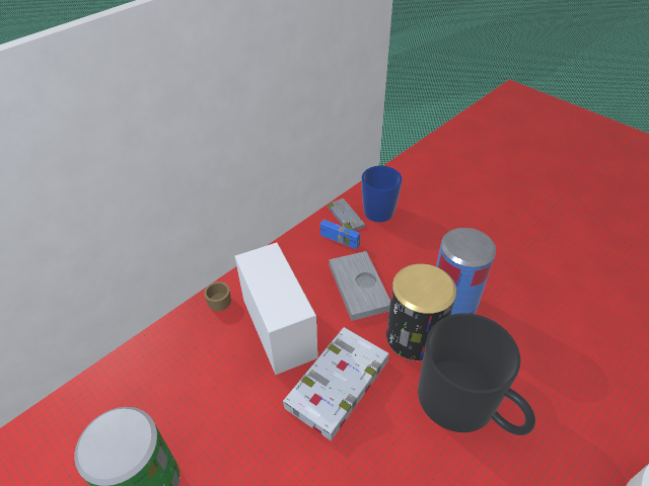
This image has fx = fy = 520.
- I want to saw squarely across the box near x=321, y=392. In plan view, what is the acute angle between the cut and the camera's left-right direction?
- approx. 36 degrees
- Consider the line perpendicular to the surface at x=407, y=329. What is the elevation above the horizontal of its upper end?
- approx. 0 degrees
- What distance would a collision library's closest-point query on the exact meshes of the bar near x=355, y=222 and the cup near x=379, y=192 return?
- approx. 1.3 cm
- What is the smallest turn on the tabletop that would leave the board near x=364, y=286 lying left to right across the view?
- approx. 73 degrees
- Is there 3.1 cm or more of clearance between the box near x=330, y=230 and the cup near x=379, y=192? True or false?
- true
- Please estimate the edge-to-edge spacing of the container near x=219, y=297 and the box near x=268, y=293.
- approx. 1.7 cm
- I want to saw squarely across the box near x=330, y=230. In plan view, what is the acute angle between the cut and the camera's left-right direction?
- approx. 60 degrees
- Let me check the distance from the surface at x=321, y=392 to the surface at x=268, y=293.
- approx. 13.3 cm
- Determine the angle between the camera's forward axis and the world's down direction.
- approx. 44 degrees
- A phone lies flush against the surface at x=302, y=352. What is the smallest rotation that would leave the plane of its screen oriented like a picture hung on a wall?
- approx. 0 degrees
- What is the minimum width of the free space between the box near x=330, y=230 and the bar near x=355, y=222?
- approx. 1.5 cm
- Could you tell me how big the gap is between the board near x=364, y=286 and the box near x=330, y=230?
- approx. 1.9 cm
